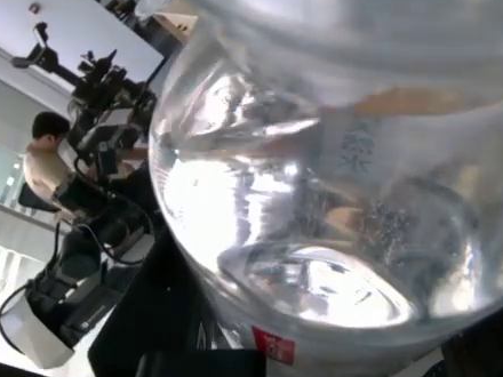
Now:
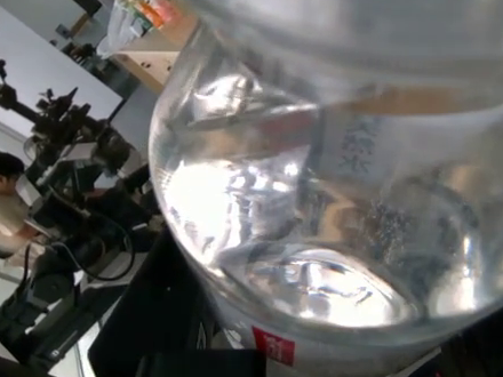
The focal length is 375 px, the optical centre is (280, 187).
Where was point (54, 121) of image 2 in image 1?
[92, 87]
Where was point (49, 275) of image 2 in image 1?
[76, 255]
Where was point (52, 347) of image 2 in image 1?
[81, 320]
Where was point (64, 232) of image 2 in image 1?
[89, 213]
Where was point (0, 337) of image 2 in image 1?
[33, 309]
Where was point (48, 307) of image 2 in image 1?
[77, 283]
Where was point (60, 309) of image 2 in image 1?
[88, 284]
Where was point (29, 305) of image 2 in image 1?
[58, 281]
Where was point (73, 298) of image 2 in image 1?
[100, 276]
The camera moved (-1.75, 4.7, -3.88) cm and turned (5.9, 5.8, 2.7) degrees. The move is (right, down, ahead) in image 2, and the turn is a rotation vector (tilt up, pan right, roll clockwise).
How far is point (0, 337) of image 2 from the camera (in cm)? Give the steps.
Same point in image 1: (33, 309)
Lens distortion: small
With the camera's turn undone = (33, 309) rotated by (-5.9, -5.8, -2.7) degrees = (-30, 379)
Shift in y = 379 - 337 = 42 px
Pixels from centre = 379 - 187 = 192 px
Depth = (focal length · move down - pixels from centre · move ahead) / shift = (375 · 4.7 - 192 · (-3.88)) / 42 = (1762.5 - (-744.96)) / 42 = 2507.46 / 42 = 59.7 cm
